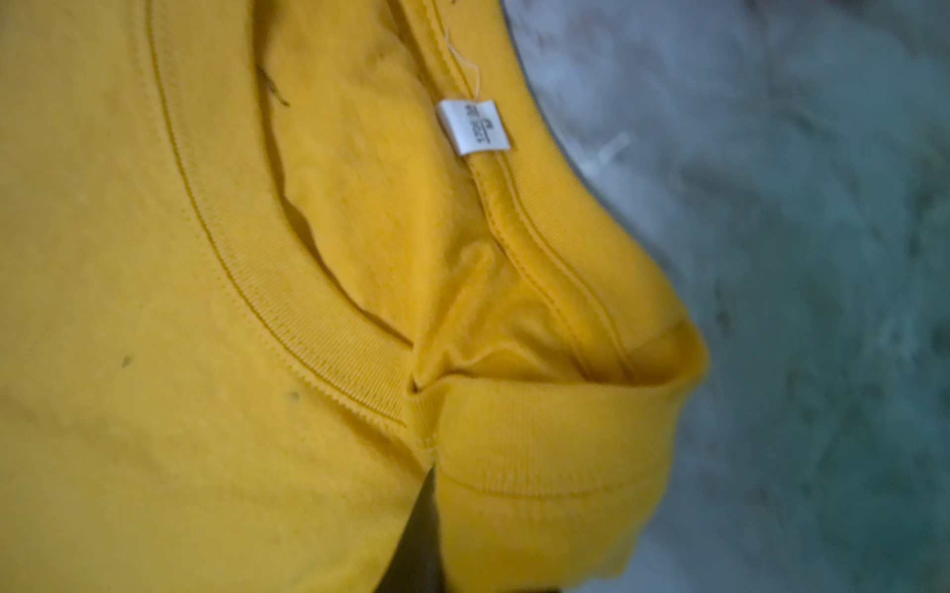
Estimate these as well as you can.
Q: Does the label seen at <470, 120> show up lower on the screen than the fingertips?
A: no
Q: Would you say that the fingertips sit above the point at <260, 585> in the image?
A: yes
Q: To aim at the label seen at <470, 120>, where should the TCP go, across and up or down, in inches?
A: left by 0.0 and up by 3.4
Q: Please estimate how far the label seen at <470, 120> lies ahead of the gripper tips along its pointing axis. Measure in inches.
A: 1.5
